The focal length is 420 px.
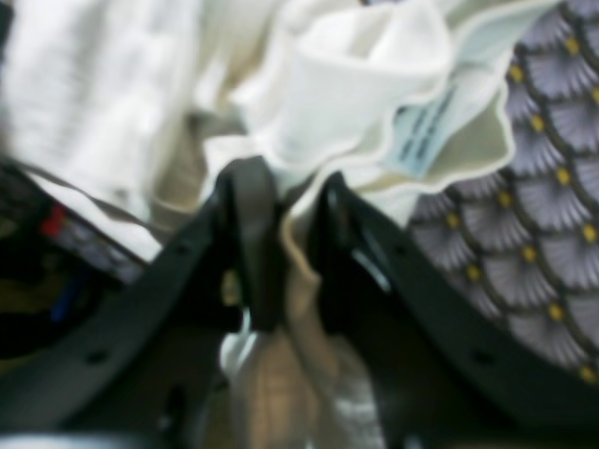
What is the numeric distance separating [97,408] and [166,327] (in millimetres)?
18

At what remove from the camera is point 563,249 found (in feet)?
0.64

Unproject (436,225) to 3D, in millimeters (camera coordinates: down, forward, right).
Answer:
(0, 213, 70)

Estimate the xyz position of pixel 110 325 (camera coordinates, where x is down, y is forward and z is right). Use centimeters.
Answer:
(1.6, 6.5, -3.0)

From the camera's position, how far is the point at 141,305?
0.229ft

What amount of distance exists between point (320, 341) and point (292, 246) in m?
0.03

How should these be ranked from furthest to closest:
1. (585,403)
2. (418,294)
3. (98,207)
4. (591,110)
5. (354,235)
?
(98,207), (591,110), (354,235), (418,294), (585,403)

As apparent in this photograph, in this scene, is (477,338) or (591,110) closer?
(477,338)

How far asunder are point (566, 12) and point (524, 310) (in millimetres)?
148

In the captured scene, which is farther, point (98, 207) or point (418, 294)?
point (98, 207)

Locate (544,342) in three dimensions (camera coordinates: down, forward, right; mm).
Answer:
(55, 195, 114)

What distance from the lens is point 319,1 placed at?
236 mm

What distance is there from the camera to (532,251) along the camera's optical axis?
200 millimetres

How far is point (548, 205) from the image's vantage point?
0.20 metres

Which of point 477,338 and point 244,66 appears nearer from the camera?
point 477,338

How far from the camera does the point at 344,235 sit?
0.10 m

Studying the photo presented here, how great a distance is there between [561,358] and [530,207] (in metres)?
0.07

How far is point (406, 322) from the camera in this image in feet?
0.23

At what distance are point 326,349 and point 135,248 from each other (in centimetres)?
19.8

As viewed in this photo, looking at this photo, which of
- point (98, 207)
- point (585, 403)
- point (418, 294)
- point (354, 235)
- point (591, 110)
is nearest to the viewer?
point (585, 403)

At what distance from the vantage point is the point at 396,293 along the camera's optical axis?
0.07 m

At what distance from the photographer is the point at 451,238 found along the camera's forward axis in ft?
0.69
